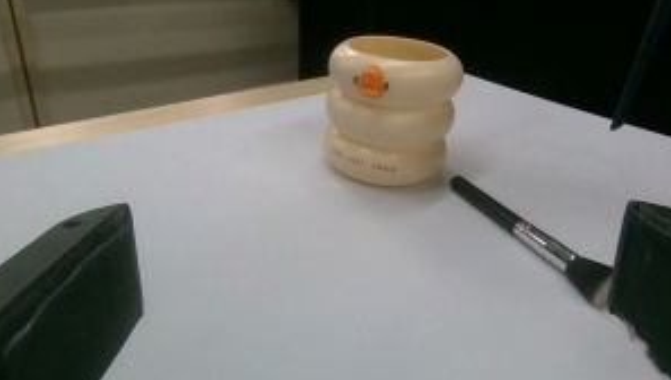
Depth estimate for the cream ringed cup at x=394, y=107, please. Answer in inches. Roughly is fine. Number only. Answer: 14
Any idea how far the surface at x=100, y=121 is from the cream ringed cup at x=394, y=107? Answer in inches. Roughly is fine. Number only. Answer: 13
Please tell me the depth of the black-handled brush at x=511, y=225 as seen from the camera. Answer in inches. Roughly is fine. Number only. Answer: 13
